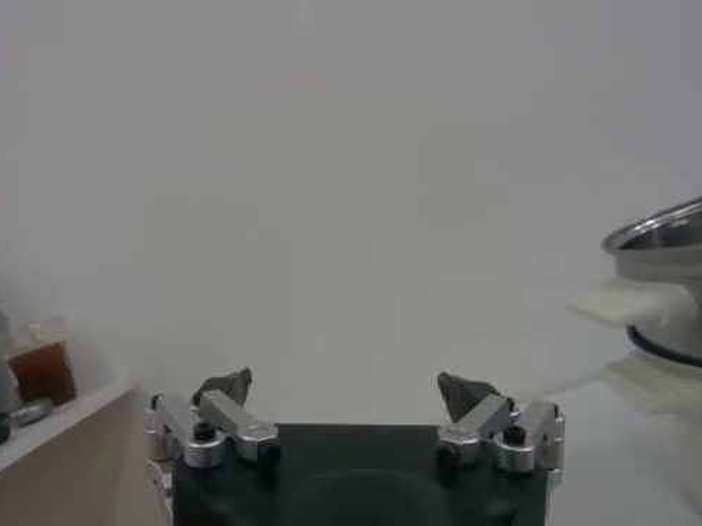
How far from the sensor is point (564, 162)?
0.64m

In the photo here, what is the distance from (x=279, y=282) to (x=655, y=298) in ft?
1.56

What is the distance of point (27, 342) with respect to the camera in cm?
64.8

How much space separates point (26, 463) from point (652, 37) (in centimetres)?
105.8

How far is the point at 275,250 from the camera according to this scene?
0.67 m

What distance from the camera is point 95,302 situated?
691mm

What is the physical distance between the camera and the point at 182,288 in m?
0.68

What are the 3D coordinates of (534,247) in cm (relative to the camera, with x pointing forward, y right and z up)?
(64.4, 24.4, 2.0)

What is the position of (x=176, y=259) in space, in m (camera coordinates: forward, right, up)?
(0.677, -0.256, 0.005)

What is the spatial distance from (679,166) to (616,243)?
330mm

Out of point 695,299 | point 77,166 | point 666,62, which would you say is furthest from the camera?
point 77,166

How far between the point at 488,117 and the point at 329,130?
21.2 cm

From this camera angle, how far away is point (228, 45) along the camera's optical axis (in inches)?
25.67

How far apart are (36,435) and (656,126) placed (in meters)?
0.85

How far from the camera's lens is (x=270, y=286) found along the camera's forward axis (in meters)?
0.67

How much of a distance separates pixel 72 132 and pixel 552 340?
2.451 feet

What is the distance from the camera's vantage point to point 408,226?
0.65 meters

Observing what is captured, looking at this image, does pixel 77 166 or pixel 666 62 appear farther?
pixel 77 166

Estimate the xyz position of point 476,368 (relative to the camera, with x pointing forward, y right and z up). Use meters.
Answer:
(0.657, 0.172, -0.145)

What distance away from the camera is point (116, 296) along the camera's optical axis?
0.69m

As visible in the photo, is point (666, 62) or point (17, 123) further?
point (17, 123)

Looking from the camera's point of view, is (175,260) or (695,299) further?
(175,260)

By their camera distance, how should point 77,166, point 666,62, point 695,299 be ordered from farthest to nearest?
point 77,166 → point 666,62 → point 695,299
